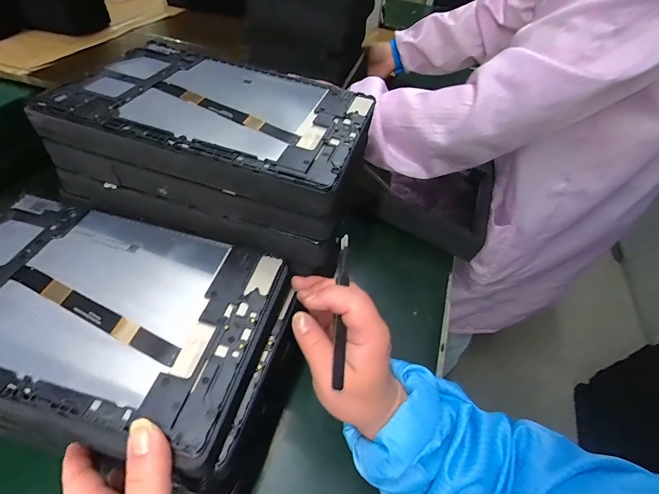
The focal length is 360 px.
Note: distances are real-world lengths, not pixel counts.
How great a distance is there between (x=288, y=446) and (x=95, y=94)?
0.36 metres

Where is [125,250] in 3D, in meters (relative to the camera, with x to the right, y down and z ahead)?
(-0.163, 0.003, 0.285)

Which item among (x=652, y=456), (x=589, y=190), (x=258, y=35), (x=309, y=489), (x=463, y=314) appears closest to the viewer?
(x=309, y=489)

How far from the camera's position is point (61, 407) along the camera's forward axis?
8.08 inches

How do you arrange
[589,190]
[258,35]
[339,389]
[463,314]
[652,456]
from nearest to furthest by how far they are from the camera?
[339,389], [589,190], [258,35], [463,314], [652,456]

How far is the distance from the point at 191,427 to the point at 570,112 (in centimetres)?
45.2

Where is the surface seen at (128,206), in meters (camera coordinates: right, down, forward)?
(-0.171, -0.034, 0.303)

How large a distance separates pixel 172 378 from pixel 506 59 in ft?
1.34

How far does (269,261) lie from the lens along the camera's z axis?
28.7 cm

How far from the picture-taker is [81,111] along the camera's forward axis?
26.5 centimetres

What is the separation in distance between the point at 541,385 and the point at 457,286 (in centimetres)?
84.1

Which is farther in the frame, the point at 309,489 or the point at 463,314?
the point at 463,314

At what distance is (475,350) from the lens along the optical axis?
1.28 meters

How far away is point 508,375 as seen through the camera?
1267mm

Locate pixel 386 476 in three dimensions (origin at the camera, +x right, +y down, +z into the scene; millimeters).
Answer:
(45, 178, 277)

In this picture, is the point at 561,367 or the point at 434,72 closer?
the point at 434,72

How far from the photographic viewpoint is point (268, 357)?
0.878 feet

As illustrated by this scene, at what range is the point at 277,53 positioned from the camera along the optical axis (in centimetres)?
57.4

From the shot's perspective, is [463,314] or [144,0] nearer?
[463,314]

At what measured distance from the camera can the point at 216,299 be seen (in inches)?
10.20

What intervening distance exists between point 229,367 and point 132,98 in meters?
0.23

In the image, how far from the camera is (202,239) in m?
0.30

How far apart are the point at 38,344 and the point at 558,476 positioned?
382 mm
